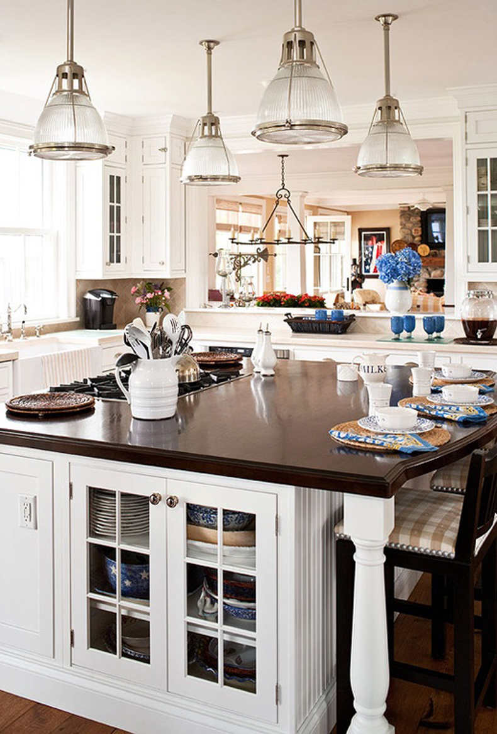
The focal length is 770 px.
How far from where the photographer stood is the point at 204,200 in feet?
22.3

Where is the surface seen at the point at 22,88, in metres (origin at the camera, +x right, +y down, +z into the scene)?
(-1.55, -1.91, 5.30)

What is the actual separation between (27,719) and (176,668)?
56 centimetres

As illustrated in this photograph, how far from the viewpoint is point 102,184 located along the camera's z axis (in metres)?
6.06

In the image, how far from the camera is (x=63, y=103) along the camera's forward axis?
2.81 meters

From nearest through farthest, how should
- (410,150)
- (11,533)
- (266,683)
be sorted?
(266,683) → (11,533) → (410,150)

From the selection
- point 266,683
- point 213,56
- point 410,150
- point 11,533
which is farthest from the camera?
point 213,56

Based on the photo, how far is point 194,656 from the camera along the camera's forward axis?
236 centimetres

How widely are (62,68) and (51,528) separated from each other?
1692mm

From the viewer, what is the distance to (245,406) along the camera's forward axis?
303cm

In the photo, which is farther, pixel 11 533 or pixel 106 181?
pixel 106 181

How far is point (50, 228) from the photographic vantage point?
6172 mm

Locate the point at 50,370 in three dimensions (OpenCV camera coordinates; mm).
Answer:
(-1255, 20, 4895)

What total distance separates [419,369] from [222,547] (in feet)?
4.17

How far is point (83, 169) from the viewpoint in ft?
20.1

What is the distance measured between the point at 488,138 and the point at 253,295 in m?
2.76

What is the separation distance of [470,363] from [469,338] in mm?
237

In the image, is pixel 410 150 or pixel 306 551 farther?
pixel 410 150

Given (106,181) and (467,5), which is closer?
(467,5)

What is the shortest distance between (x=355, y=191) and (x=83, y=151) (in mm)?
9299

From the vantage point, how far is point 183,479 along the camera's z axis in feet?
7.61

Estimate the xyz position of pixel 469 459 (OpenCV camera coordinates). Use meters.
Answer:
(0.87, 0.36, 3.04)

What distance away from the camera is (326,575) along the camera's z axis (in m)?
2.41
